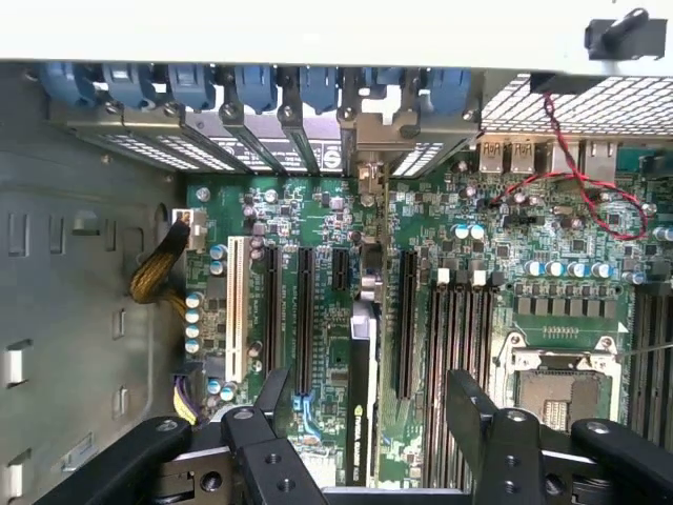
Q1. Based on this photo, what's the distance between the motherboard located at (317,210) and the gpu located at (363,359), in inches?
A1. The distance is about 4.0 in.

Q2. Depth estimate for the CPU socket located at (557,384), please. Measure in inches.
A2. 9.7 in or so.

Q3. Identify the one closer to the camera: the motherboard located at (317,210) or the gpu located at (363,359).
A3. The gpu is closer to the camera.

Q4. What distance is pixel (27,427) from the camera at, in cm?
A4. It's about 13.9 cm away.

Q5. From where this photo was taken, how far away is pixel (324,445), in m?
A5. It's 0.254 m away.

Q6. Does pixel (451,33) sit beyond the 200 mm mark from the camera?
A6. no

